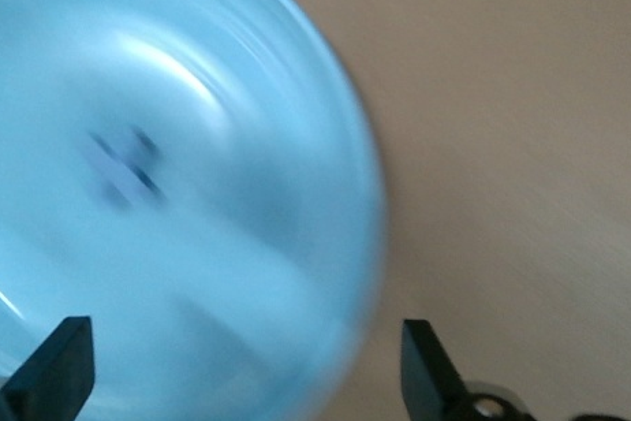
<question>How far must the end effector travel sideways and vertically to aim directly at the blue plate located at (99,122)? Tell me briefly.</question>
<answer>Just 0.054 m left and 0.069 m up.</answer>
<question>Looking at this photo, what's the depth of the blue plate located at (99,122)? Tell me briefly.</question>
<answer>0.188 m or so.</answer>
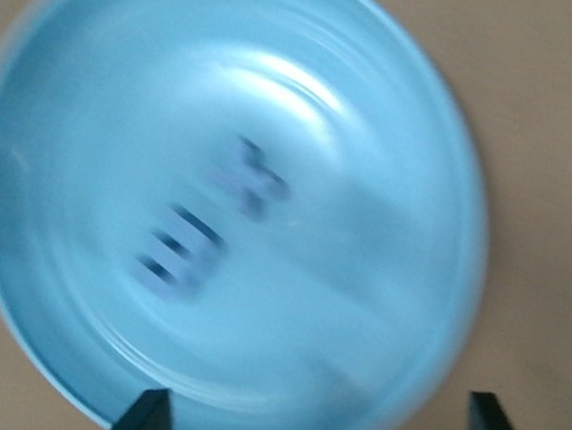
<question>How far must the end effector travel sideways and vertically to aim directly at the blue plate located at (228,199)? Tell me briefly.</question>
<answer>Just 0.040 m left and 0.067 m up.</answer>
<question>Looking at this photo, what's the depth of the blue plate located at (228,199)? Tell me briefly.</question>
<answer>0.213 m or so.</answer>
